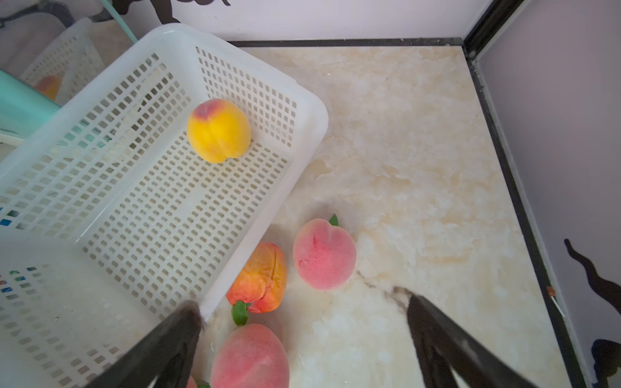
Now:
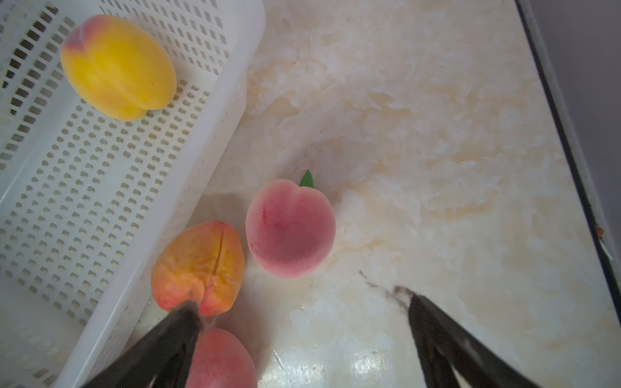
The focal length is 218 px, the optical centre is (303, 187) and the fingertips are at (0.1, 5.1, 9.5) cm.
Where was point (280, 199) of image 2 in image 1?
[324, 232]
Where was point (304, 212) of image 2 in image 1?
[339, 242]
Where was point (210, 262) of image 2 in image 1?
[269, 270]
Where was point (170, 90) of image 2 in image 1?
[246, 146]
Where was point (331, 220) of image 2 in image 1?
[354, 252]
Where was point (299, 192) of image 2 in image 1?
[334, 229]
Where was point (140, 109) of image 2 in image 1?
[225, 157]
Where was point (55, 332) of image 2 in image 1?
[133, 314]
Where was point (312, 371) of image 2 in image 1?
[327, 373]
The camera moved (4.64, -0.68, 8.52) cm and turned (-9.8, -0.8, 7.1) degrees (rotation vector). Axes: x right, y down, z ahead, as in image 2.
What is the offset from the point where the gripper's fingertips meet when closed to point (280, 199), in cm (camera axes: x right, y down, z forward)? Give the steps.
In image 1: (324, 232)
Lens distortion: small
Without the rotation = (324, 232) rotated by (9.8, 0.8, -7.1) degrees = (330, 191)
Disparity in x = 330 - 280 = 50 px
Pixels from centre = 330 - 303 = 27 px
Depth = (focal length · move right - pixels from centre · move ahead) / disparity = (218 · 4.64 - 27 · 8.52) / 50 = (1011.52 - 230.04) / 50 = 781.48 / 50 = 15.6 cm
Right of the camera = (x - centre x) · depth / focal length = (280 - 303) · 15.6 / 218 = -1.6 cm
Down from the camera = (y - centre y) · depth / focal length = (199 - 187) · 15.6 / 218 = 0.9 cm
From the fingertips = (right, down, depth) - fingertips = (-1.6, 0.9, 15.6) - (0.1, 5.1, 9.5) = (-1.7, -4.2, 6.1) cm
Between the fingers? no
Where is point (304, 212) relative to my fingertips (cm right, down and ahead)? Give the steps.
In image 1: (339, 242)
Lens distortion: small
Without the rotation = (339, 242) rotated by (9.8, 0.8, -7.1) degrees = (345, 199)
Disparity in x = 345 - 304 = 41 px
Pixels from centre = 345 - 303 = 42 px
Depth = (focal length · move right - pixels from centre · move ahead) / disparity = (218 · 4.64 - 42 · 8.52) / 41 = (1011.52 - 357.84) / 41 = 653.68 / 41 = 15.9 cm
Right of the camera = (x - centre x) · depth / focal length = (304 - 303) · 15.9 / 218 = 0.1 cm
Down from the camera = (y - centre y) · depth / focal length = (212 - 187) · 15.9 / 218 = 1.8 cm
From the fingertips = (right, down, depth) - fingertips = (0.1, 1.8, 15.9) - (0.1, 5.1, 9.5) = (0.0, -3.3, 6.4) cm
Between the fingers? no
